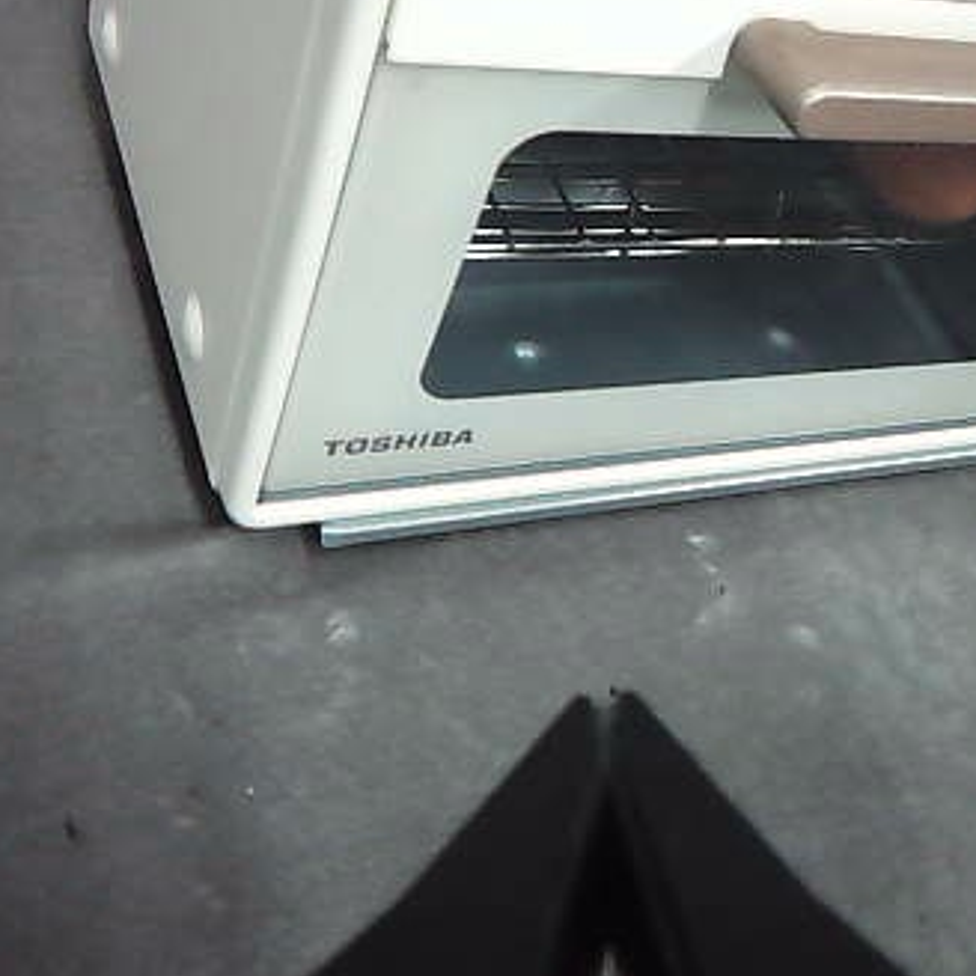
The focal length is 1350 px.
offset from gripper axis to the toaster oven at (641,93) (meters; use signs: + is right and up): [0.01, 0.03]
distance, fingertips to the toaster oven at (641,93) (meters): 0.18
